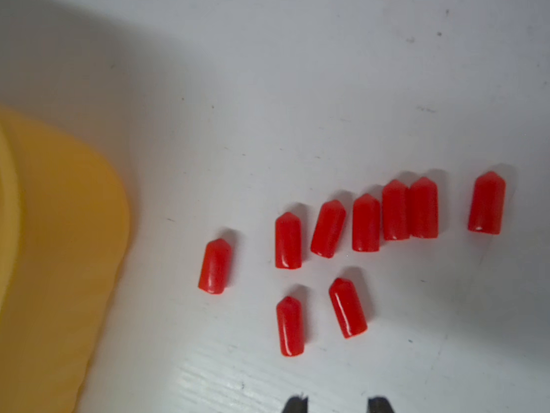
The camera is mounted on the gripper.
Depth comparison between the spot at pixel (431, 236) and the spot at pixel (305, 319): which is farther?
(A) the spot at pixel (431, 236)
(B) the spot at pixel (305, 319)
(B) the spot at pixel (305, 319)
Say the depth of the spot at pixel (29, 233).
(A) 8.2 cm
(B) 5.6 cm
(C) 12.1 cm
(C) 12.1 cm
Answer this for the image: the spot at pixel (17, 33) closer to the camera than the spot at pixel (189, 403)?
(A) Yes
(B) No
(B) No
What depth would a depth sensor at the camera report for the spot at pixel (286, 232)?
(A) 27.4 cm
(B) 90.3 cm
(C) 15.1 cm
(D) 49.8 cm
(C) 15.1 cm
